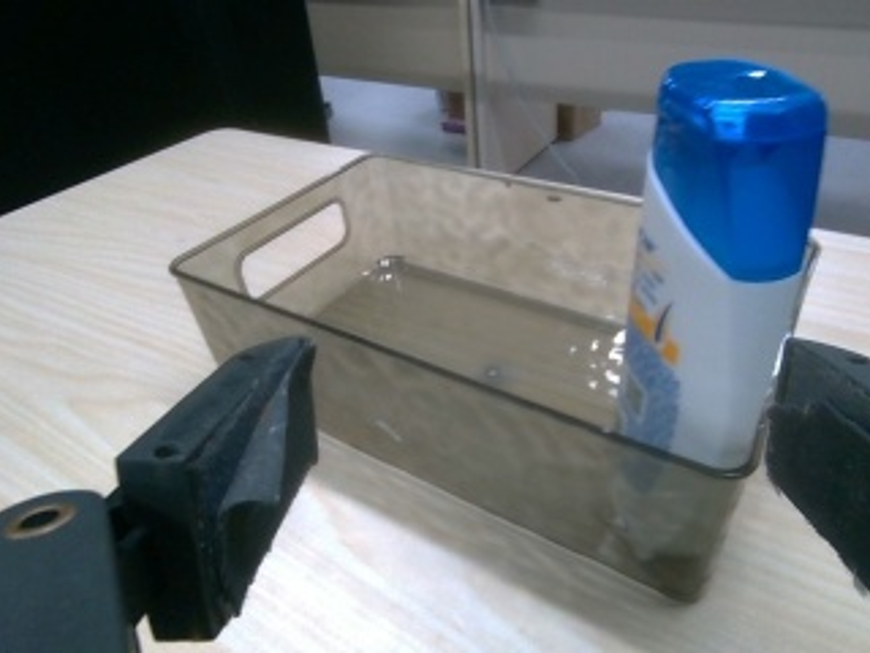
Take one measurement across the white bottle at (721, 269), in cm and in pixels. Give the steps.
Physical size ≈ 10.8 cm
Edges: (695, 460), (750, 64)
Size in the image = √((750 − 695)² + (460 − 64)²) = 400 px
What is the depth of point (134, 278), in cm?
41.1
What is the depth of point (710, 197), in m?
0.14
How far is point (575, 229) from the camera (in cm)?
33.3
